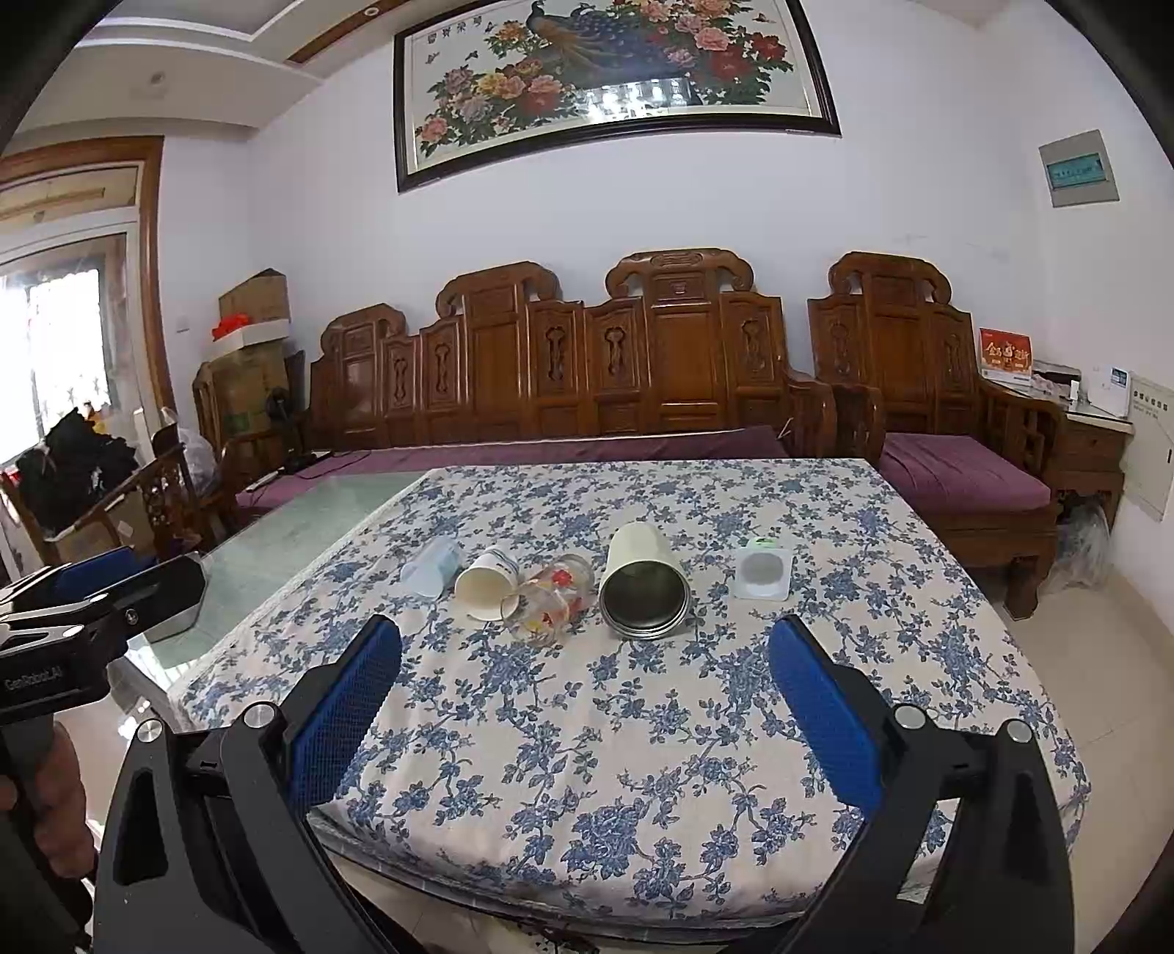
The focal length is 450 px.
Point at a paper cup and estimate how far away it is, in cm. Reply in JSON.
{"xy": [483, 591], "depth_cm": 48.7}
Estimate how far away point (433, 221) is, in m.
1.565
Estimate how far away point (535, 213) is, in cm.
147.9
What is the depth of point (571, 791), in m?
0.282
